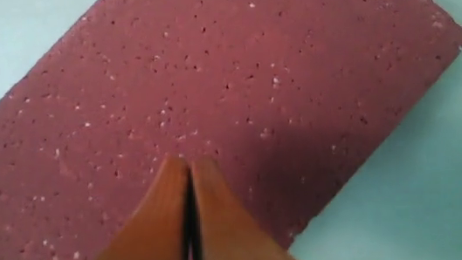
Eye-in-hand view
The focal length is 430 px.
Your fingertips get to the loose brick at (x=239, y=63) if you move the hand 2.1 centimeters to the right, 1.5 centimeters up and 6.8 centimeters forward.
